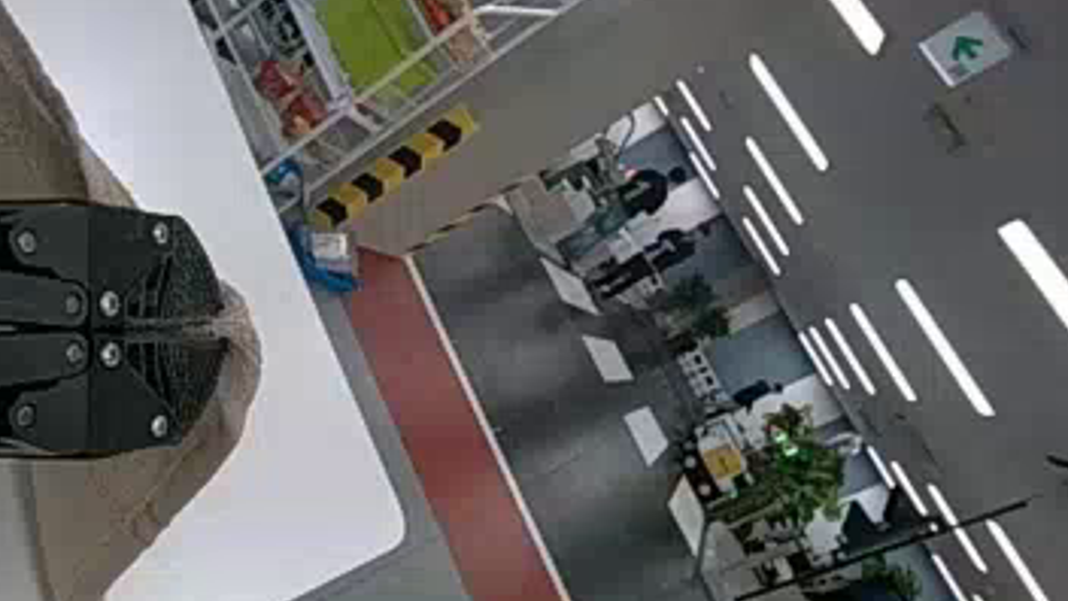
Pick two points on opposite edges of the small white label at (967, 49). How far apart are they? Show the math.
Actual span ≈ 20.9 cm
Opposite edges: (954, 26), (980, 71)
Apparent span = √((980 - 954)² + (71 - 26)²) = 52 px
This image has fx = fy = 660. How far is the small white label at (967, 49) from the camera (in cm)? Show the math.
Distance from the camera = focal length × actual span / apparent span = 660 × 20.9 / 52 = 265.3 cm
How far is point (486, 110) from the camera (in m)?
2.501
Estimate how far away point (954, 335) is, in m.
5.151
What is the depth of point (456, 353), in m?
3.552
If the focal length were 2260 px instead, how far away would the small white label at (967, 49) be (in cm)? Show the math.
Distance from the camera = focal length × actual span / apparent span = 2260 × 20.9 / 52 = 908.3 cm
